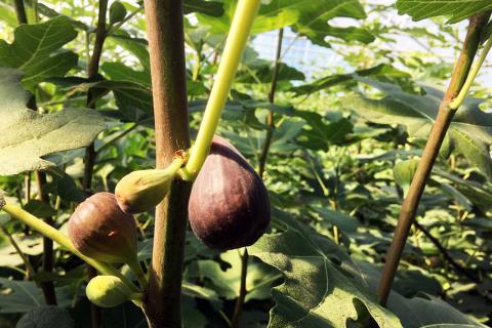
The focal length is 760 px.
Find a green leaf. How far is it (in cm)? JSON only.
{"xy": [349, 78], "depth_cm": 107.4}
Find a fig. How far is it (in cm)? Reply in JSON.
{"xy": [228, 200], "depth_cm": 50.2}
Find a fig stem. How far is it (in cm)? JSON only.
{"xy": [138, 274], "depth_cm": 54.2}
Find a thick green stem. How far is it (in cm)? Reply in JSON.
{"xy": [428, 157], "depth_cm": 69.4}
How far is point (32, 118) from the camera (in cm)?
61.7
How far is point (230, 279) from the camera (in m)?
1.067
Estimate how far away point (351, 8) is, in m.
1.120
